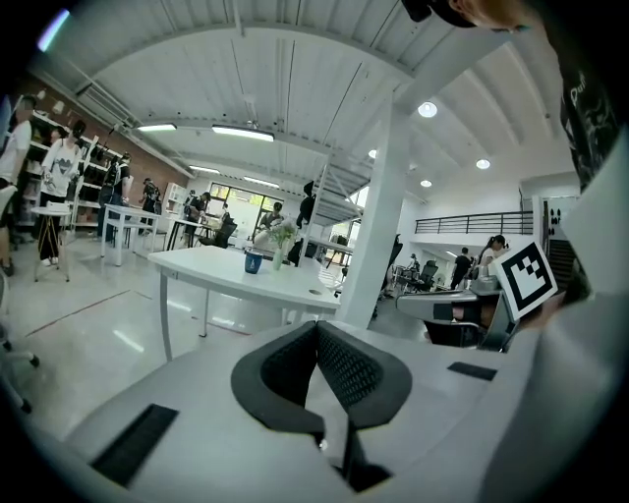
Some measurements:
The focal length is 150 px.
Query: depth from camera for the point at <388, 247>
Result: Approximately 1.23 m.
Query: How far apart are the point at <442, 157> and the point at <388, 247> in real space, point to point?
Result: Around 2.54 m.
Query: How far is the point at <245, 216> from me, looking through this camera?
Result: Around 4.76 m.
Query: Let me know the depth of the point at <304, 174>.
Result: Somewhere near 4.47 m.
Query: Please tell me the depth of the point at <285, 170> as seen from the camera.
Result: 4.45 m, roughly.
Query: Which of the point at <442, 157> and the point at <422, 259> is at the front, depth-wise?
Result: The nearer one is the point at <442, 157>.
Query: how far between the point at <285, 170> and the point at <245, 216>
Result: 2.06 m
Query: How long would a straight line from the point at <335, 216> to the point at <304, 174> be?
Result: Best guess: 2.98 m.
